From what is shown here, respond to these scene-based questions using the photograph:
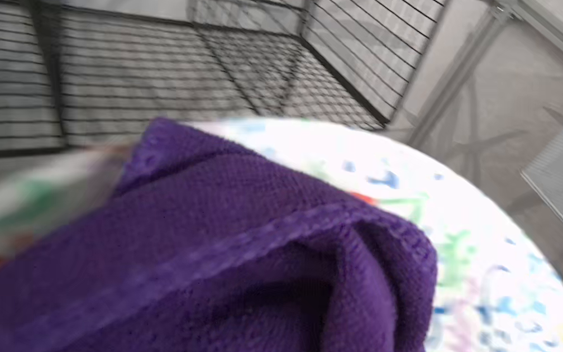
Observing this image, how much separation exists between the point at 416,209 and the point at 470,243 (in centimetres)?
2.5

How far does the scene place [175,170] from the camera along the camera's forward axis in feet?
0.289

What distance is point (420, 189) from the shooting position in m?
0.126

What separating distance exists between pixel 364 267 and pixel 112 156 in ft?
0.207

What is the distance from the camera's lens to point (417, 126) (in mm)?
801

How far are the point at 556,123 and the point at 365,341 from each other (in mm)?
699

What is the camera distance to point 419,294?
0.081 m

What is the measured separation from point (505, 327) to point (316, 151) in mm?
94

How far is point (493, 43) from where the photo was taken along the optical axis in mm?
651

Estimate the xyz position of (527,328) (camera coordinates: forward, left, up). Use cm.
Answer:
(12.7, -9.2, -5.4)

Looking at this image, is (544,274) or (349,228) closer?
(349,228)

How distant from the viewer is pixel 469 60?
678mm

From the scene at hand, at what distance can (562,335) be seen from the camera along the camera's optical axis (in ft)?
0.422

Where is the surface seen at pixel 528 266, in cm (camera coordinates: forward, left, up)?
(13.2, -9.6, -3.3)

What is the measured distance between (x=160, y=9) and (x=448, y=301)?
396 mm

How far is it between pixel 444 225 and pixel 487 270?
0.024 m

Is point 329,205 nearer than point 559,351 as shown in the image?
Yes

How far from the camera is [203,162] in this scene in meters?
0.086

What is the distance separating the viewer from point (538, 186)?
50.9 cm

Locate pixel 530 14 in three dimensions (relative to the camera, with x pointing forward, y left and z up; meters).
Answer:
(0.571, -0.430, 0.262)
